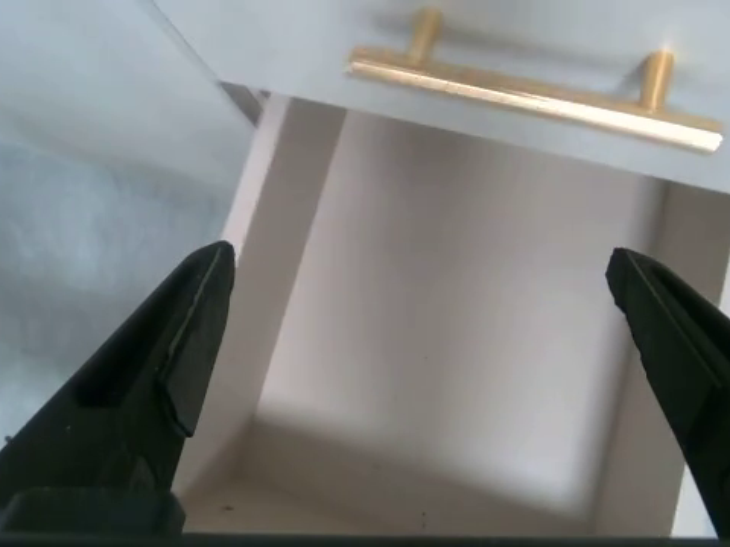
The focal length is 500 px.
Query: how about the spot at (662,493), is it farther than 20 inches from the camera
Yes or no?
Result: no
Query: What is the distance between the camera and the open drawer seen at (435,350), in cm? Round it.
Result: 47 centimeters
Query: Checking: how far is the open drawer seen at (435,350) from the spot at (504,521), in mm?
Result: 166 millimeters
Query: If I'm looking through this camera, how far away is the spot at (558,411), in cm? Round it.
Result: 45 centimeters
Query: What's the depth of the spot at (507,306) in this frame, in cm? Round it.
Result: 47 centimeters
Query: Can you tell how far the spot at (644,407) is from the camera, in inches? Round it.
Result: 15 inches
